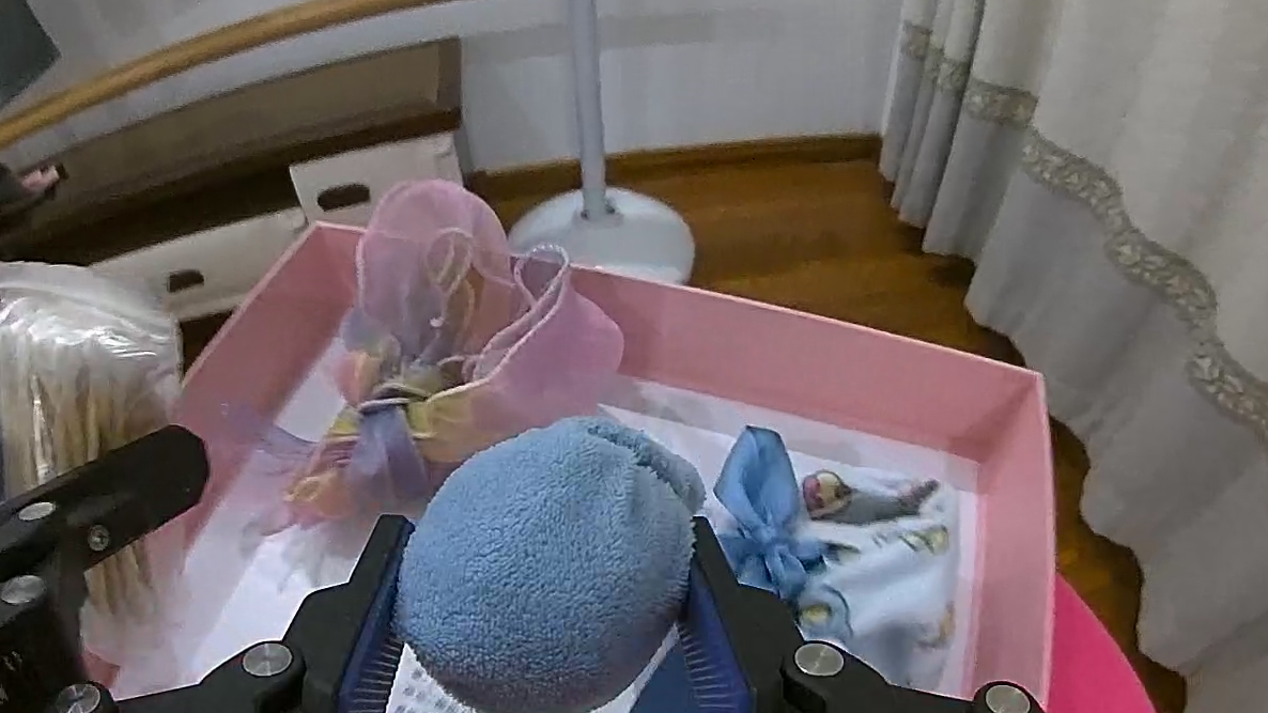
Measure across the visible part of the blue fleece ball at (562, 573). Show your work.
Actual span ~ 4.2 cm
Edges: (436, 495), (663, 637)
Span in the image = sqrt((663 - 436)**2 + (637 - 495)**2) = 268 px
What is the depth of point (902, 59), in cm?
116.1
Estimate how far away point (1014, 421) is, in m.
0.184
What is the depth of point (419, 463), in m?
0.210
